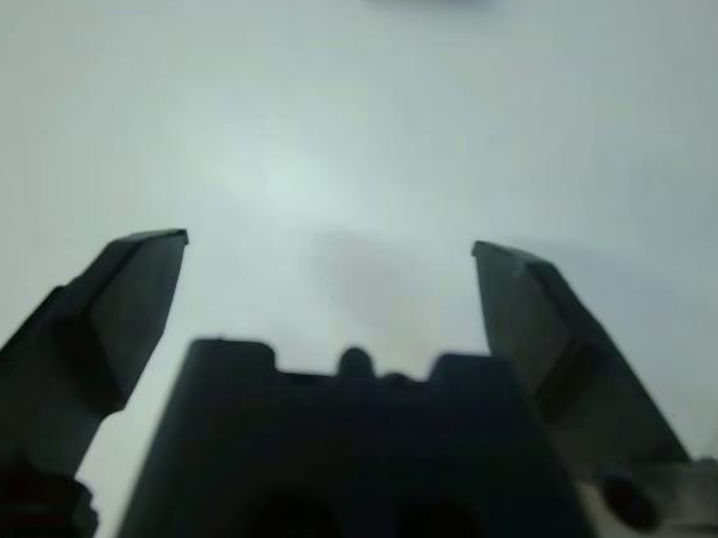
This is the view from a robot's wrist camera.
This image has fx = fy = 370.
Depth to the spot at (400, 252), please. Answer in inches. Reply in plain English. Estimated at 6.0 in.
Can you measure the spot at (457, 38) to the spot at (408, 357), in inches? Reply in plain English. Straight line: 5.2 in.
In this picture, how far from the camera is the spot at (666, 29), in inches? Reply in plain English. I'd say 5.9 in.
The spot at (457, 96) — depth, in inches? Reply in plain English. That's 6.2 in.
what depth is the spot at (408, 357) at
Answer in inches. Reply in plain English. Maybe 5.8 in.
